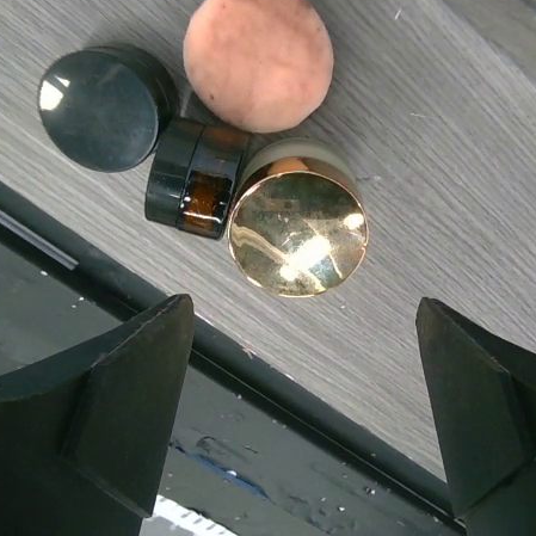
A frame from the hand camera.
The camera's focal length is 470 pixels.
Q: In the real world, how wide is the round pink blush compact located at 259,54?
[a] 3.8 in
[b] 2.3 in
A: [b]
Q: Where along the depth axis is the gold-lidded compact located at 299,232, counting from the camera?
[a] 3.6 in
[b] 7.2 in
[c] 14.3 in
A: [b]
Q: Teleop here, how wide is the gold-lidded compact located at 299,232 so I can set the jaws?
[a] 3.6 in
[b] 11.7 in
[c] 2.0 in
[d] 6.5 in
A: [c]
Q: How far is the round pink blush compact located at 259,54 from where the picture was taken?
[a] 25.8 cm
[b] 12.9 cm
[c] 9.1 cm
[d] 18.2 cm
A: [d]
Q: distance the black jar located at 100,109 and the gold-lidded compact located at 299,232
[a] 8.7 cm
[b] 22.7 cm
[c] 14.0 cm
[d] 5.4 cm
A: [a]
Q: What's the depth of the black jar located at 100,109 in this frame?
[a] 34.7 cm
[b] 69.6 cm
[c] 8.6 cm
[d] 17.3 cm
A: [d]
